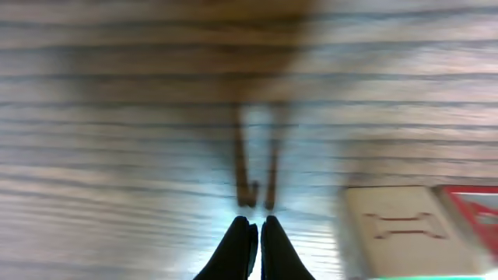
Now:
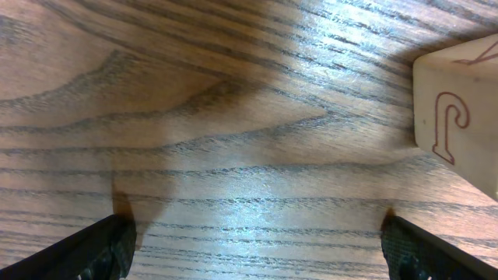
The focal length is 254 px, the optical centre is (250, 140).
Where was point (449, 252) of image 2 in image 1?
on the gripper
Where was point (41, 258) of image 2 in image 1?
on the gripper
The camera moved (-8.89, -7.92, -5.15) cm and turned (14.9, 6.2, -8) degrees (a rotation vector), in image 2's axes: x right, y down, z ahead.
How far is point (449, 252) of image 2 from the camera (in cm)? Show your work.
Match in image 1: it moves with the camera, so can't triangulate
Depth: about 6.7 cm
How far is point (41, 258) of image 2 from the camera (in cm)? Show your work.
Match in image 1: it moves with the camera, so can't triangulate
Depth: about 6.5 cm
